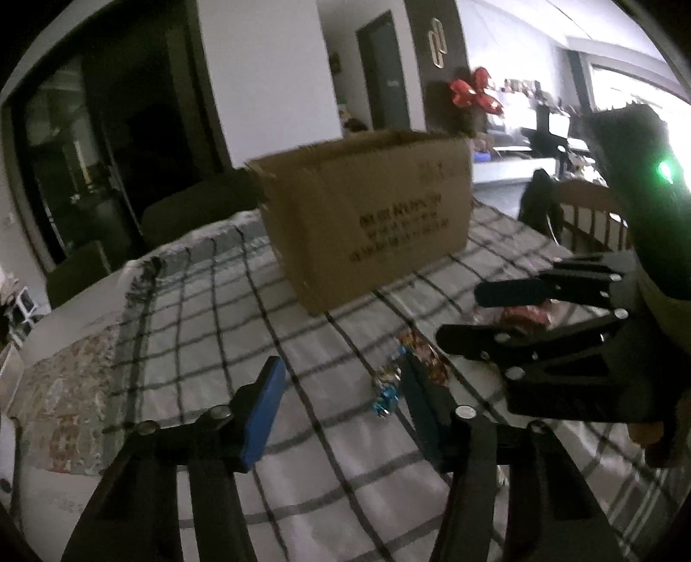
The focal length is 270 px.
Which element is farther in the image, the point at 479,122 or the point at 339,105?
the point at 339,105

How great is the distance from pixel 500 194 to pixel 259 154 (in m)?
2.394

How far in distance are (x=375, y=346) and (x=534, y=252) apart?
26.9 centimetres

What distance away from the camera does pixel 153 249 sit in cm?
60.0

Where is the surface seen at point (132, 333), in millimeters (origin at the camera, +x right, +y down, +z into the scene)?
(-321, 60, 310)

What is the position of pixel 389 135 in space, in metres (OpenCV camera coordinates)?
(0.069, -0.232, 0.337)

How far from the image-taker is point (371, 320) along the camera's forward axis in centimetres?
26.1

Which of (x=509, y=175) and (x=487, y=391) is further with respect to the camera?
(x=509, y=175)

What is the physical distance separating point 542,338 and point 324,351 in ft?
0.612

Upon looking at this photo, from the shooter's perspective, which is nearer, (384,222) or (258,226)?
(384,222)

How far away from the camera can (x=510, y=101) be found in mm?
1979

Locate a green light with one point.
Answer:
(665, 171)

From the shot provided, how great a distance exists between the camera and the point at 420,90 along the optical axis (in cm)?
183.9

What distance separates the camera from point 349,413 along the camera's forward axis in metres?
0.188

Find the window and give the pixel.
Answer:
(626, 87)

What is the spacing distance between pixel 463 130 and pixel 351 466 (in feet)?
9.641

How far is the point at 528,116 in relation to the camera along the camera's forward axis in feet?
7.076

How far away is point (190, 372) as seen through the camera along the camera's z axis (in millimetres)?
240

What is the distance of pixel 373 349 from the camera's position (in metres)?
0.232
